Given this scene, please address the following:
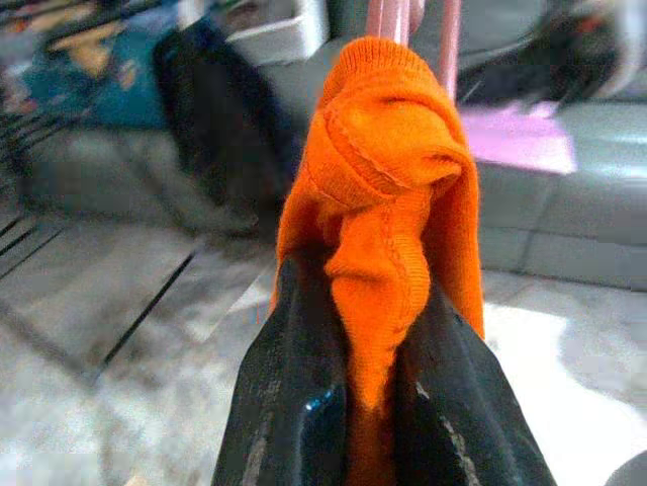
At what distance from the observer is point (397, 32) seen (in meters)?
0.086

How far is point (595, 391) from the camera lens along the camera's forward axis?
3.150 ft

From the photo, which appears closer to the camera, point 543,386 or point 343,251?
point 343,251

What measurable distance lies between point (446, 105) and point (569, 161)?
3.521 feet

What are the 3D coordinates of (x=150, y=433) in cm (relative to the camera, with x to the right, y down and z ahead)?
(-41.6, 44.9, 94.6)

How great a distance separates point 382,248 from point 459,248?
0.94 inches

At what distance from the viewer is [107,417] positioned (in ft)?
3.218

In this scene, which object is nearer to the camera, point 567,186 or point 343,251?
point 343,251

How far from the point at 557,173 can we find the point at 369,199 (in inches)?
41.65

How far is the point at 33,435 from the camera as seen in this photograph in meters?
0.961

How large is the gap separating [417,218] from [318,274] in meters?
0.021

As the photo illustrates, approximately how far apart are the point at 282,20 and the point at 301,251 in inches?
52.08

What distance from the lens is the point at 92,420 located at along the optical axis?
3.206 feet

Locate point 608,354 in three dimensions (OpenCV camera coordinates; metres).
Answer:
(0.712, 0.286, 1.024)

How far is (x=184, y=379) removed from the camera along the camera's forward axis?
1.044 metres

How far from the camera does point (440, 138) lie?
0.062 m

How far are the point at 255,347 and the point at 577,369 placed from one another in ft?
3.838

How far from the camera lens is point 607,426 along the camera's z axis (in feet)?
2.959

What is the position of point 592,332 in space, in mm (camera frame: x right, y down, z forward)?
(708, 241, 1076)

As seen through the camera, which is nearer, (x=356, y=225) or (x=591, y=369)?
(x=356, y=225)

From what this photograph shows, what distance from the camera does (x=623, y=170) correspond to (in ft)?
3.069
